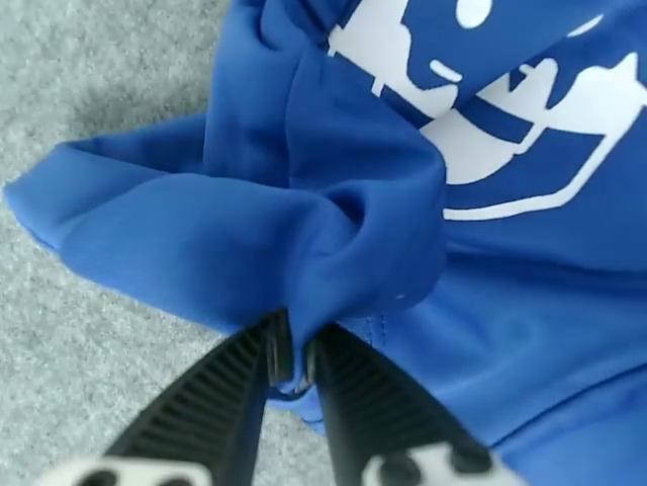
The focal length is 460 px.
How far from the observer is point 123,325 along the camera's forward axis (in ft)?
0.636

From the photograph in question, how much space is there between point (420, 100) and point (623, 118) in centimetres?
5.8

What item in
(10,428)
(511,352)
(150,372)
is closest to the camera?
(511,352)

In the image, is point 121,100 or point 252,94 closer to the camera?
point 252,94

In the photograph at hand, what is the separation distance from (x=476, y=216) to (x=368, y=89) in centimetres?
5.2

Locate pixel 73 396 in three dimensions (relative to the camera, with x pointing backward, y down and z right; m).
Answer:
(-0.209, 0.069, -0.113)

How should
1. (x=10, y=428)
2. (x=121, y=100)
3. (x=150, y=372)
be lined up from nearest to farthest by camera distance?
(x=121, y=100), (x=150, y=372), (x=10, y=428)

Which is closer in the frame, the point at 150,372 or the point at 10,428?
the point at 150,372

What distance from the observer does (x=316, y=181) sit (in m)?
0.146

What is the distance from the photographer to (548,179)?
0.458 ft

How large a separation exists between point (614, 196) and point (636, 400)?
0.223 ft

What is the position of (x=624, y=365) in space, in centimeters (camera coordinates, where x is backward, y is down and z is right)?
(-14.7, 3.9, 9.7)

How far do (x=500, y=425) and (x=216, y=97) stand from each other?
144mm

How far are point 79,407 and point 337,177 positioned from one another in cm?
16.4

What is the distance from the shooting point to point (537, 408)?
15.3 centimetres

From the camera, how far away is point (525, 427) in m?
0.158

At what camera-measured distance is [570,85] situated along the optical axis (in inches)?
5.20

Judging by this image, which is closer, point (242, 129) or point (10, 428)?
point (242, 129)

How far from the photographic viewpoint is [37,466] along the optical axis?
8.80 inches

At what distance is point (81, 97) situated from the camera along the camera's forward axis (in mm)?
174

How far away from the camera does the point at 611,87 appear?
0.130m

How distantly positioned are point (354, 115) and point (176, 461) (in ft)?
0.341

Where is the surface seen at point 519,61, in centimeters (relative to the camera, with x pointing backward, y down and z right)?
(-13.2, -5.2, 5.7)
